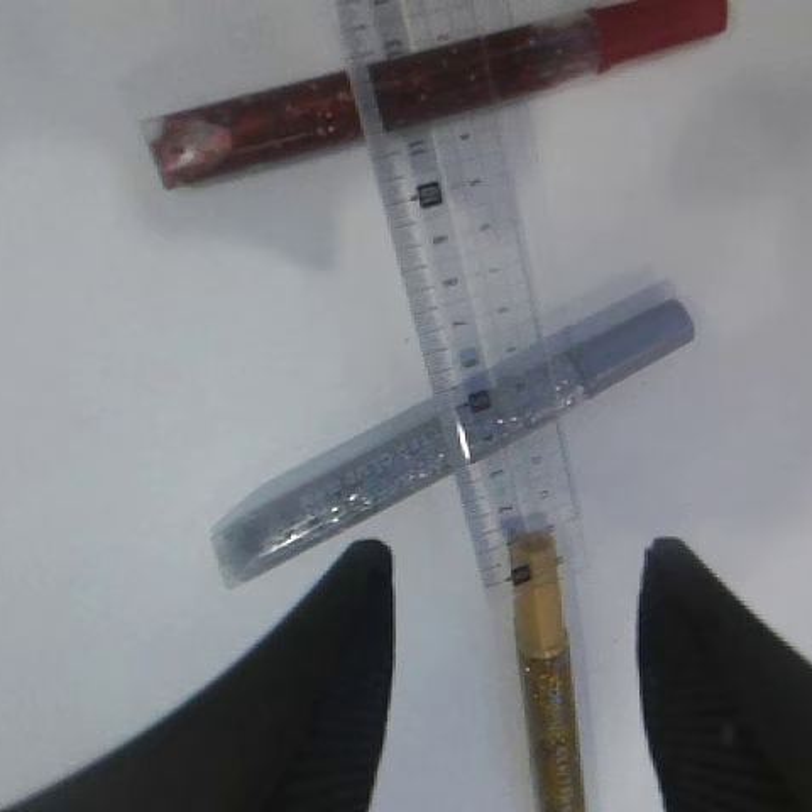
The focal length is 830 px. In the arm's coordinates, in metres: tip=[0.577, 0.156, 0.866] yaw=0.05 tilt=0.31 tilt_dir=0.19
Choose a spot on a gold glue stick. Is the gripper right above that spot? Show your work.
Gold glue stick: pixel (545, 679)
Going straight down, the gripper lands at: (397, 388)
Error right in the image ≈ 0.037 m
Error up in the image ≈ -0.085 m
Image right, in the arm's axes = (cos(yaw), sin(yaw)) = (cos(0.05), sin(0.05)) = (0.999, 0.050)
Image up, in the arm's axes = (-sin(yaw), cos(yaw)) = (-0.050, 0.999)
Move = error right × image right + error up × image up = 0.037 × (0.999, 0.050) + (-0.085) × (-0.050, 0.999) = (0.041, -0.083) m
Goal = tip + move = (0.577, 0.156) + (0.041, -0.083) = (0.618, 0.073) m
Length of the move = √(0.041² + (-0.083)²) = 0.093 m
Lined up (within 0.02 m)? 0.093 ≥ 0.02, so no
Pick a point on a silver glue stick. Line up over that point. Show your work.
Silver glue stick: pixel (452, 440)
Going straight down, the gripper lands at: (397, 388)
Error right in the image ≈ 0.012 m
Error up in the image ≈ -0.012 m
Image right, in the arm's axes = (cos(yaw), sin(yaw)) = (cos(0.05), sin(0.05)) = (0.999, 0.050)
Image up, in the arm's axes = (-sin(yaw), cos(yaw)) = (-0.050, 0.999)
Move = error right × image right + error up × image up = 0.012 × (0.999, 0.050) + (-0.012) × (-0.050, 0.999) = (0.013, -0.011) m
Goal = tip + move = (0.577, 0.156) + (0.013, -0.011) = (0.590, 0.145) m
Length of the move = √(0.013² + (-0.011)²) = 0.017 m
Already lined up (within 0.02 m)? 0.017 < 0.02, so yes
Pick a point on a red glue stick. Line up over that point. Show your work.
Red glue stick: pixel (435, 93)
Going straight down, the gripper lands at: (397, 388)
Error right in the image ≈ 0.010 m
Error up in the image ≈ 0.070 m
Image right, in the arm's axes = (cos(yaw), sin(yaw)) = (cos(0.05), sin(0.05)) = (0.999, 0.050)
Image up, in the arm's axes = (-sin(yaw), cos(yaw)) = (-0.050, 0.999)
Move = error right × image right + error up × image up = 0.010 × (0.999, 0.050) + 0.070 × (-0.050, 0.999) = (0.006, 0.070) m
Goal = tip + move = (0.577, 0.156) + (0.006, 0.070) = (0.583, 0.226) m
Length of the move = √(0.006² + 0.070²) = 0.070 m
Already lined up (within 0.02 m)? 0.070 ≥ 0.02, so no
